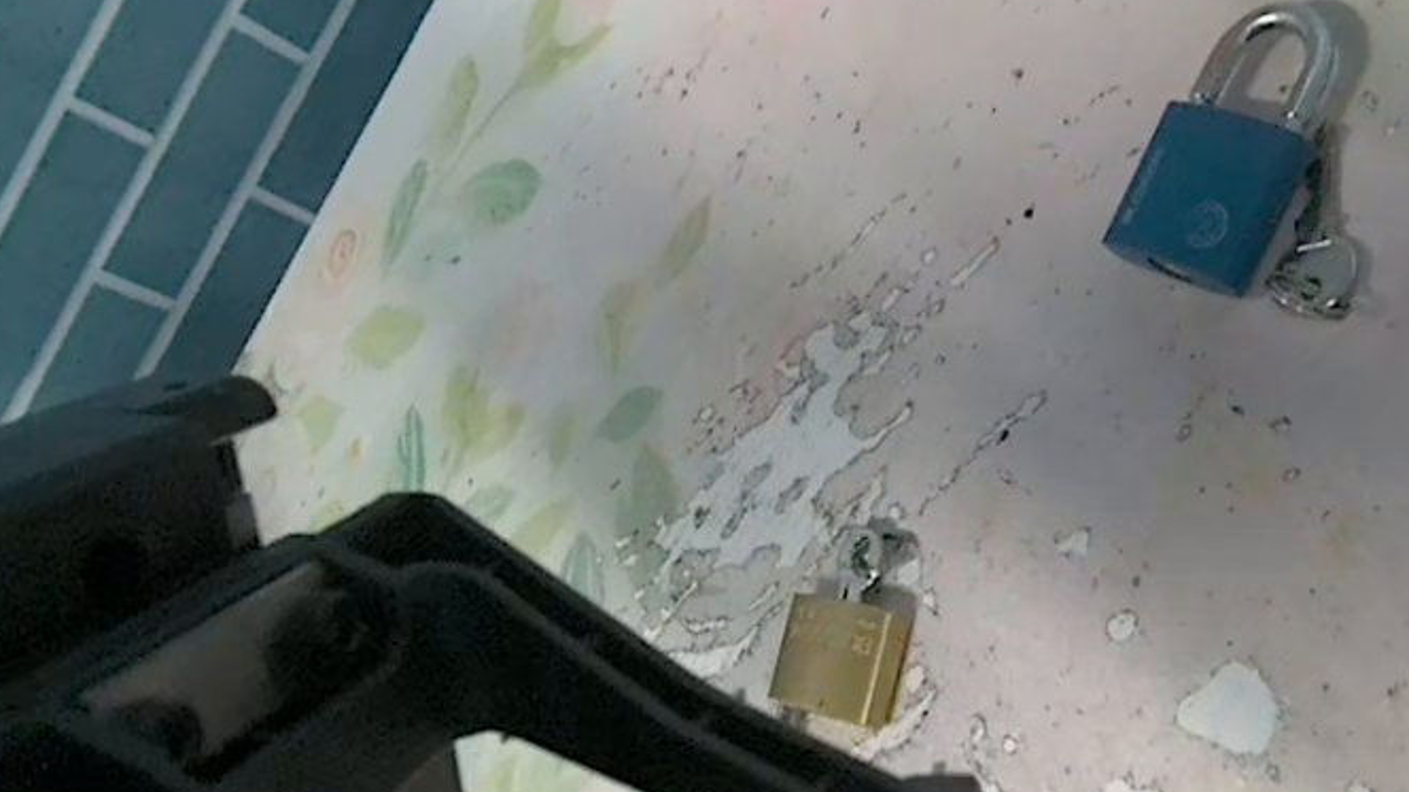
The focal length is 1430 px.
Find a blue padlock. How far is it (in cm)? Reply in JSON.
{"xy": [1216, 196], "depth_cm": 31.5}
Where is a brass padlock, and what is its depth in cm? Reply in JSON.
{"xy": [849, 629], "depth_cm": 35.3}
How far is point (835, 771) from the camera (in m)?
0.125
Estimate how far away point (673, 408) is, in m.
0.433
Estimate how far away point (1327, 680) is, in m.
0.282
